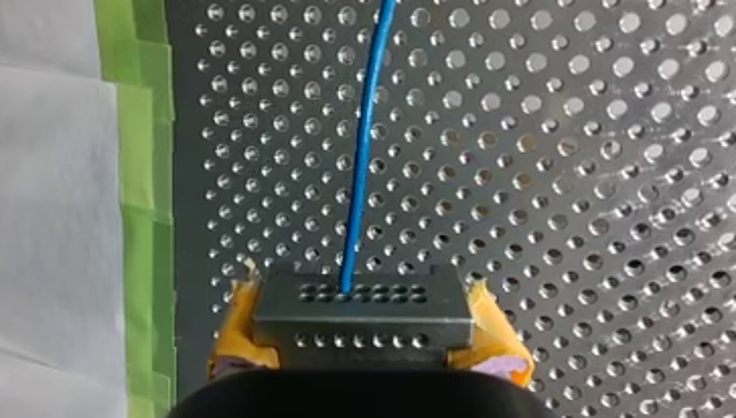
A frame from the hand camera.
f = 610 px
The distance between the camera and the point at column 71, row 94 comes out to 0.400m.
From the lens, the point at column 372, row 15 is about 0.325m away.
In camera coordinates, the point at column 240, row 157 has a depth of 0.374m.
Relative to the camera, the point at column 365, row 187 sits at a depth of 0.355m.
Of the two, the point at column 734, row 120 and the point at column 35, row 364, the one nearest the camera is the point at column 734, row 120.
